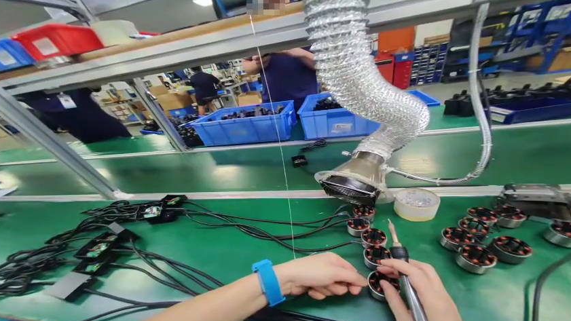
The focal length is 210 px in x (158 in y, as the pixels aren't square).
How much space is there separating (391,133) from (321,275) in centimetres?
39.7

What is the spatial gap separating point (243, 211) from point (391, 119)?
458mm

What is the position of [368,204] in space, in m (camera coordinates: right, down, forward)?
(0.188, 0.132, 0.471)

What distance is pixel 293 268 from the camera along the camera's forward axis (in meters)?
0.290

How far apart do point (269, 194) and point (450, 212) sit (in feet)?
1.467

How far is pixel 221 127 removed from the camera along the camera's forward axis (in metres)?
1.071

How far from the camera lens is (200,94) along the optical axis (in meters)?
3.835

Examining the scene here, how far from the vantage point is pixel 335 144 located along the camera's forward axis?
899 mm

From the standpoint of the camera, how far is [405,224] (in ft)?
1.517

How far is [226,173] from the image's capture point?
1273 mm

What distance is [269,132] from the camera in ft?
3.254

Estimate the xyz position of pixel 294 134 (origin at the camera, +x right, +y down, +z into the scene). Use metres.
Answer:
(0.050, -0.189, 1.178)

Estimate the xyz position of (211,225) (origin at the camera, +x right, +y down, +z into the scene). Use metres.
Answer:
(-0.190, 0.222, 0.545)

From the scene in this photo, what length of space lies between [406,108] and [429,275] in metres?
0.343

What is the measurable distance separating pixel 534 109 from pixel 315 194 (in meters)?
0.923

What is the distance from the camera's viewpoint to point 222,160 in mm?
1191

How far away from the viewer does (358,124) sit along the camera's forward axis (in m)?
0.882

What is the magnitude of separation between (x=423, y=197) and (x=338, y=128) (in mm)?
524
